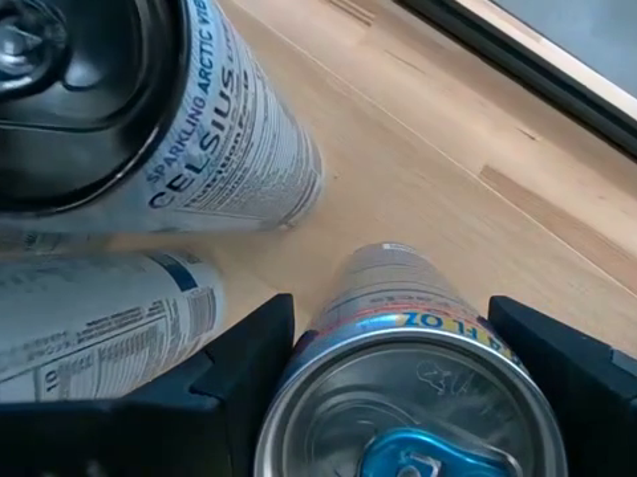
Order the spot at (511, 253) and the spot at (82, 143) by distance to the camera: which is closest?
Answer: spot at (82, 143)
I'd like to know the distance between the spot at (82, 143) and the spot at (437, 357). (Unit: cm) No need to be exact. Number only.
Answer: 6
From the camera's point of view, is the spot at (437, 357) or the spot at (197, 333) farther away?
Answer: spot at (197, 333)
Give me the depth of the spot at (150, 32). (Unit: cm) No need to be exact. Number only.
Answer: 7
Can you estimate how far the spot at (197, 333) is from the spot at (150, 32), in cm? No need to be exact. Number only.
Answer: 14
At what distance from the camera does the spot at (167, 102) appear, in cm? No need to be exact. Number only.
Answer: 7
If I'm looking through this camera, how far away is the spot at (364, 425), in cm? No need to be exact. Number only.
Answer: 7
